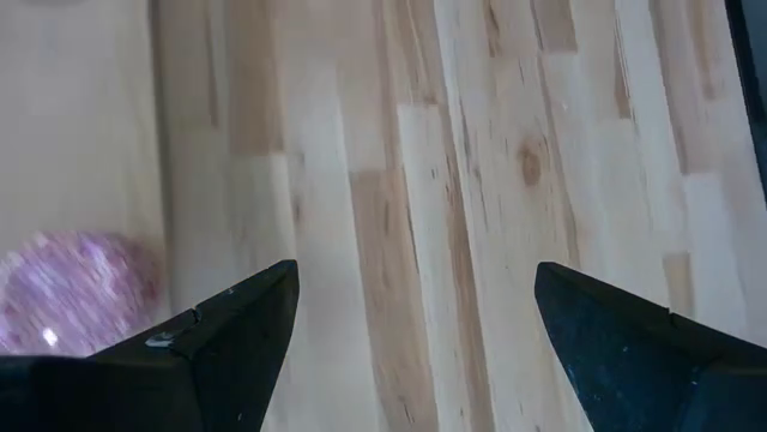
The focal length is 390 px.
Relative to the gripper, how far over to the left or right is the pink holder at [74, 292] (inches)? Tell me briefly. Roughly 5.9 inches to the left.
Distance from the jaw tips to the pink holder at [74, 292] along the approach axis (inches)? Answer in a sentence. That'd be 2.1 inches.
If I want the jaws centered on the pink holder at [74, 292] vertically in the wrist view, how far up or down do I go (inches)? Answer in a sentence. It's 1.4 inches down.
